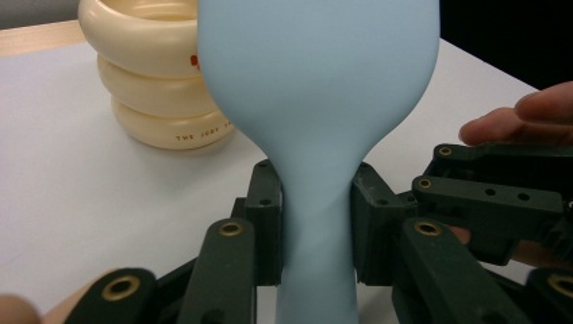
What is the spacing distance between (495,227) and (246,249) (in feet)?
0.333

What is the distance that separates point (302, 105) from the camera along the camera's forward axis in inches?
3.30

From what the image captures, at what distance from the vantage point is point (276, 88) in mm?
82

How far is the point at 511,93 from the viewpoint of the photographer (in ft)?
1.287

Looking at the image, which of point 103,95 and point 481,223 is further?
point 103,95

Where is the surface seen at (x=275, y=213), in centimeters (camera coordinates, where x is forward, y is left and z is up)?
(7.6, 0.3, -1.3)

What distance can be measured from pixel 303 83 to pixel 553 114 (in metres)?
0.102

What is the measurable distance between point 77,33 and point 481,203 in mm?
444

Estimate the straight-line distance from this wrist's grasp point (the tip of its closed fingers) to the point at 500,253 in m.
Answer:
0.087

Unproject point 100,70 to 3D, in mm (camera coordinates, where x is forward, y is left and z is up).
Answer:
(197, 126, 62)

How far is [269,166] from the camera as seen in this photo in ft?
0.342

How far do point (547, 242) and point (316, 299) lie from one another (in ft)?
0.288

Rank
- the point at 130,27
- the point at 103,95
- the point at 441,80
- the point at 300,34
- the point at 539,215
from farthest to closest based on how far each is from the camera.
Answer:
the point at 441,80, the point at 103,95, the point at 130,27, the point at 539,215, the point at 300,34

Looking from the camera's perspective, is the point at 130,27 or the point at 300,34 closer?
the point at 300,34

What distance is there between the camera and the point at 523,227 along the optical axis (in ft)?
0.350

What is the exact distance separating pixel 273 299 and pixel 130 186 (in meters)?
0.126

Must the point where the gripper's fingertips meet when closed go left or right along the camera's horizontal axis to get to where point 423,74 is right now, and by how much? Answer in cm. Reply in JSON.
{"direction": "right", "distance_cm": 3.1}

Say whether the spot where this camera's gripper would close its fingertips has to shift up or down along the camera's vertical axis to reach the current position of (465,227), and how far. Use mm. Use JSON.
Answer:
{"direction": "down", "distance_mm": 19}

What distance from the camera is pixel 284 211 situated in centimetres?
9.4

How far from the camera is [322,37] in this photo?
3.04 inches

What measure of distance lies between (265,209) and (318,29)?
0.161ft

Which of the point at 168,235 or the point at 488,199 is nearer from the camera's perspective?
the point at 488,199

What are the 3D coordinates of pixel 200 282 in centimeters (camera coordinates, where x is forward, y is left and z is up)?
(5.3, 1.6, -2.2)

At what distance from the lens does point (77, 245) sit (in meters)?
0.176

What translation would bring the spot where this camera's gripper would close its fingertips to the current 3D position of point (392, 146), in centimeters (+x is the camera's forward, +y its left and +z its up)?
(16.8, -9.2, 2.3)

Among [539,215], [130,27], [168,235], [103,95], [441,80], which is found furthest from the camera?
[441,80]

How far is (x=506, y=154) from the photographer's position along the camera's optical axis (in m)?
0.122
